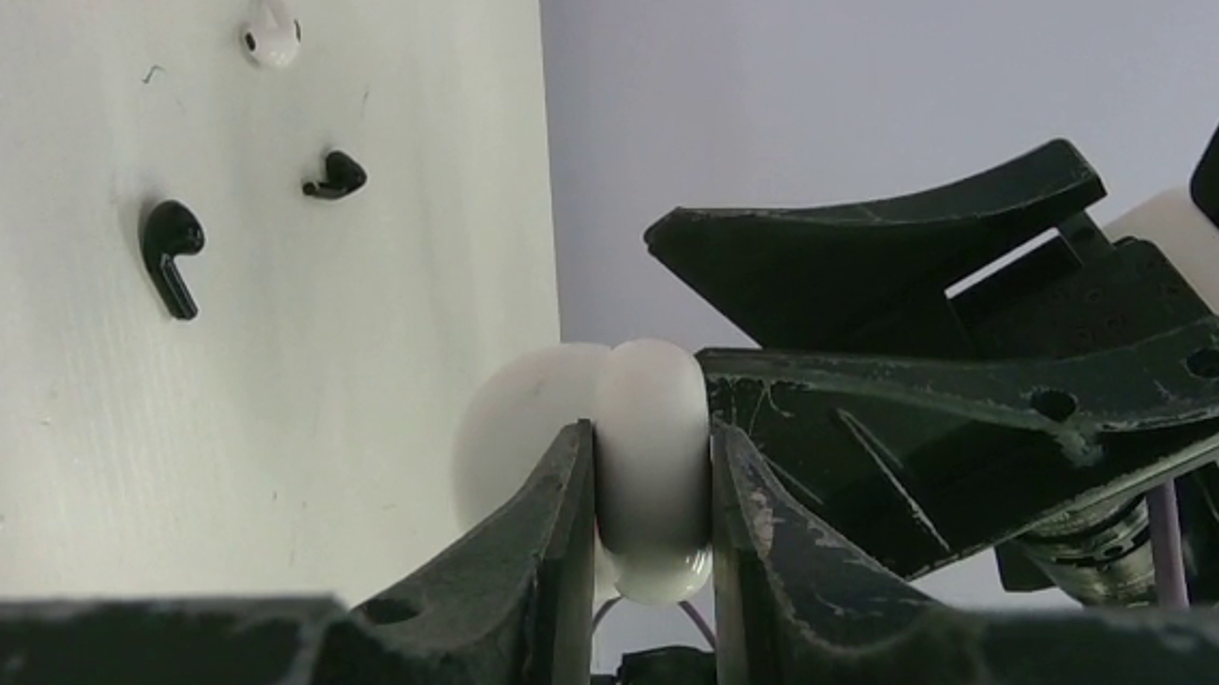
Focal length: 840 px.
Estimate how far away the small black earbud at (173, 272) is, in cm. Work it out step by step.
Physical size ≈ 3.2 cm
Edges: (173, 200), (173, 316)
Apparent size = 316 − 200 = 116 px
Depth = focal length × physical size / apparent size = 840 × 3.2 / 116 = 23.2 cm
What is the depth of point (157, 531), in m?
0.22
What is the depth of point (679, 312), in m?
0.80
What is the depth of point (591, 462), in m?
0.13
